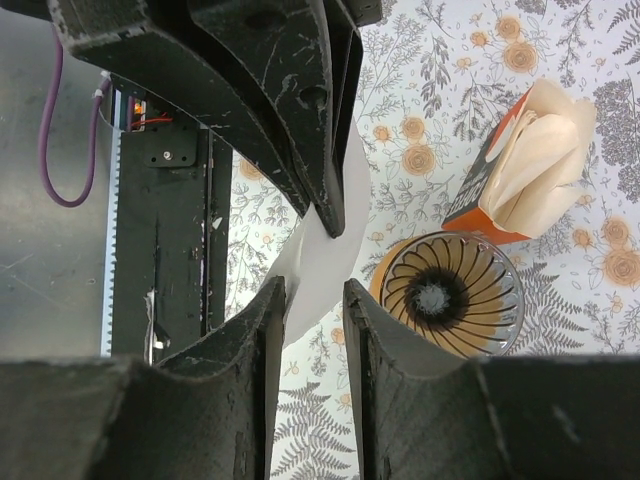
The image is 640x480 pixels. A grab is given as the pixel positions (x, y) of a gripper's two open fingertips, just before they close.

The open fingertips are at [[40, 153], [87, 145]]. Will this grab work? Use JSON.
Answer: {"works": true}

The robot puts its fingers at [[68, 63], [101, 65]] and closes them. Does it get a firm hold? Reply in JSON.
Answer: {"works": false, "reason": "off_balance"}

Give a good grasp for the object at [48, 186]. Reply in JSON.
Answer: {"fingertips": [[53, 132], [80, 133]]}

